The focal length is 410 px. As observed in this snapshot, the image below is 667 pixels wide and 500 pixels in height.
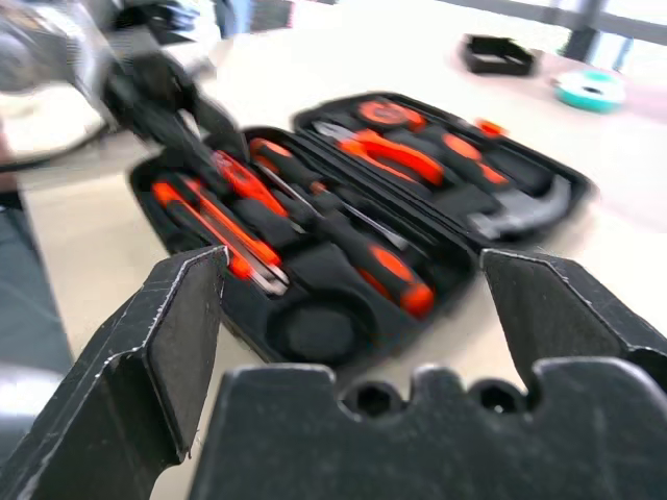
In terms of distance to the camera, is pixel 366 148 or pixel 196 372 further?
pixel 366 148

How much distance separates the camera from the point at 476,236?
0.875ft

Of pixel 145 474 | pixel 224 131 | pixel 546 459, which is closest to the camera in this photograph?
pixel 546 459

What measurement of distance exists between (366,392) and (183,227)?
240 millimetres

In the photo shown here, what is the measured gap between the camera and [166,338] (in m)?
0.06

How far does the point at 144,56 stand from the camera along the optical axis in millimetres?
251

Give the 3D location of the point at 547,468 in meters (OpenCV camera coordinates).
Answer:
(0.022, 0.022, 0.040)

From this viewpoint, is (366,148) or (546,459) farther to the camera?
(366,148)

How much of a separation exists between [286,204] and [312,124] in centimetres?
13.8

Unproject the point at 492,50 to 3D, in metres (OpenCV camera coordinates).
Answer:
(0.274, -0.332, 0.674)

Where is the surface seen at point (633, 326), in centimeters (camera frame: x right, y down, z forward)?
(4.6, 1.2, 6.0)

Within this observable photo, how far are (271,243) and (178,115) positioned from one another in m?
0.12

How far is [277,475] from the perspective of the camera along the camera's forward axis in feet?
0.13

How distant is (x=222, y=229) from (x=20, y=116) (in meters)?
0.38

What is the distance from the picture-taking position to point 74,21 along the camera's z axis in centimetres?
25.8

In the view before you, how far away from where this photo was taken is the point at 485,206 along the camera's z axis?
297 millimetres

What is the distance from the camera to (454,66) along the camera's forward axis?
65.9cm

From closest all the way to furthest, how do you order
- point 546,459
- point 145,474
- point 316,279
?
1. point 546,459
2. point 145,474
3. point 316,279

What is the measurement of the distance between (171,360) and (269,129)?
32.5 centimetres

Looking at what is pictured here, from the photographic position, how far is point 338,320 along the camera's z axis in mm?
222

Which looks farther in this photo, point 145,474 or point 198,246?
point 198,246

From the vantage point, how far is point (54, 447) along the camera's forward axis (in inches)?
1.91
